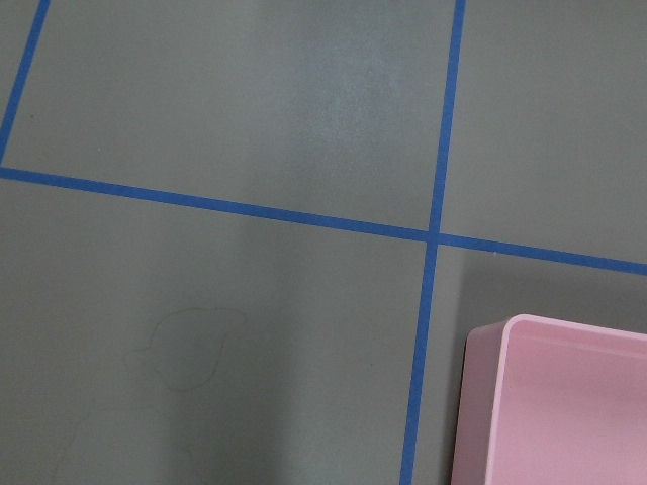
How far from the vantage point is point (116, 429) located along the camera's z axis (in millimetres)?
389

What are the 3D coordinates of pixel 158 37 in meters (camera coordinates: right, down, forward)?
(-0.160, -0.195, 0.449)

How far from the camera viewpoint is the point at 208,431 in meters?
0.390

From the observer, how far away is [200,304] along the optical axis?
0.408 m

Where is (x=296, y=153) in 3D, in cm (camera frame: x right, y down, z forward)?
(-2.6, -8.1, 43.2)

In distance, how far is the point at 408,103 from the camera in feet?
1.454

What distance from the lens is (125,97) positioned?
438 mm

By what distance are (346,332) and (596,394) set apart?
221mm

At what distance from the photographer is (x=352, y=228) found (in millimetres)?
422

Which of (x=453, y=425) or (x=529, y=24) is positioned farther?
(x=529, y=24)

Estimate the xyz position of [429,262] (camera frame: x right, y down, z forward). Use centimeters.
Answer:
(9.3, 1.9, 41.8)

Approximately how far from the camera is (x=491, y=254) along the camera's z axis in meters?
0.421

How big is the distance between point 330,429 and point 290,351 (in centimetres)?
7.3

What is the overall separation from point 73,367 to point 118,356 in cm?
3.9

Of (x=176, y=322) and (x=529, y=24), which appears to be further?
(x=529, y=24)

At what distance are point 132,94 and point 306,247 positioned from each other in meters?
0.218

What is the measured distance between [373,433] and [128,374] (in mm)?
213

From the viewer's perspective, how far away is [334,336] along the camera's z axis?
15.96 inches

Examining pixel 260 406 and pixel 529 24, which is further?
pixel 529 24

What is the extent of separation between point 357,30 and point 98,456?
1.464 ft

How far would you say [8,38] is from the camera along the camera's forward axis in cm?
44.5
